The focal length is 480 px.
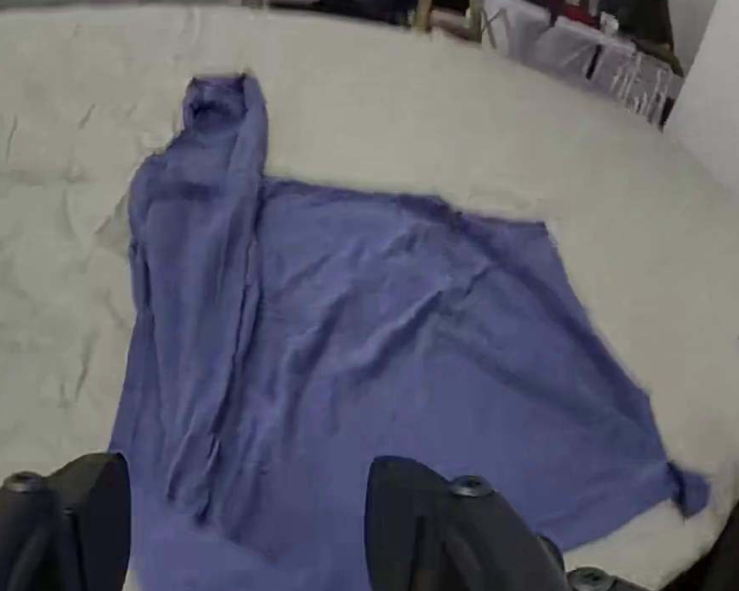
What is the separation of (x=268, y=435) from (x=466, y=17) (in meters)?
1.897

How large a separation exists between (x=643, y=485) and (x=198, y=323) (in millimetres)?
376

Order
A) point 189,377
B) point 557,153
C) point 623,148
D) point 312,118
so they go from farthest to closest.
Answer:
point 623,148 > point 557,153 > point 312,118 > point 189,377

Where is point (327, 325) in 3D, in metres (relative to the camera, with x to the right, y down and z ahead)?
(-0.031, 0.023, 0.368)

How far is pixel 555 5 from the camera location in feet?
3.839

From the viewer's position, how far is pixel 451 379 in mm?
371

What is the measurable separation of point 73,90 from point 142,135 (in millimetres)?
167

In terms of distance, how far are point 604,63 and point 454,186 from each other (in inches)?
62.87

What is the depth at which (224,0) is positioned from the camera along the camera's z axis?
1.242 metres

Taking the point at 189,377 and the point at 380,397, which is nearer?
the point at 189,377

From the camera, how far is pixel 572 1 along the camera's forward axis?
119.7 cm

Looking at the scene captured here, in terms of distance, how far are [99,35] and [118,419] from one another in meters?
0.744

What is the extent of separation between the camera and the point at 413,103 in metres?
0.746

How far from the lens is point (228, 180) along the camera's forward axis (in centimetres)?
41.5

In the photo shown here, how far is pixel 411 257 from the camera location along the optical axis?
18.11 inches

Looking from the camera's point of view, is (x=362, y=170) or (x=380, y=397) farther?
(x=362, y=170)

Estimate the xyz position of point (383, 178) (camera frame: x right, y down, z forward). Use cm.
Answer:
(1.9, -13.4, 54.8)

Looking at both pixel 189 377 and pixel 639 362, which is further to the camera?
pixel 639 362

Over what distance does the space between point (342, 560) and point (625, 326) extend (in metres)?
0.394

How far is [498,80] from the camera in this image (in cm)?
99.0

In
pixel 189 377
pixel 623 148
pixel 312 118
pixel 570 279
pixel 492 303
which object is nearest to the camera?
pixel 189 377

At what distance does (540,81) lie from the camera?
111.0 centimetres

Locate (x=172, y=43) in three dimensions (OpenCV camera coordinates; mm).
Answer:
(-323, -434, 696)
